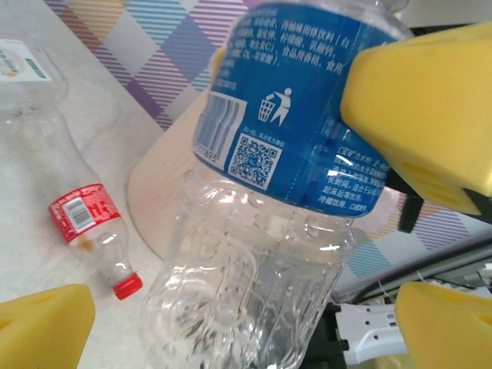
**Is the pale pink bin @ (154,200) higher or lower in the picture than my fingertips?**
higher

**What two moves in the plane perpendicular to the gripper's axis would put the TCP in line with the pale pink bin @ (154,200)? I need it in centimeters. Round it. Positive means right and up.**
(-12, -12)

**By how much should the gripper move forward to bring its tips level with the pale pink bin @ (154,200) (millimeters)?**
282

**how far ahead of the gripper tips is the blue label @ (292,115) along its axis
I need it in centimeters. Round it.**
2

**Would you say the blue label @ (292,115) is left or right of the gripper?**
right

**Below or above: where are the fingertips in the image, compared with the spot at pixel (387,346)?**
above

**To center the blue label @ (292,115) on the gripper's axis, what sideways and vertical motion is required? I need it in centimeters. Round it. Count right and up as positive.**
(1, 5)

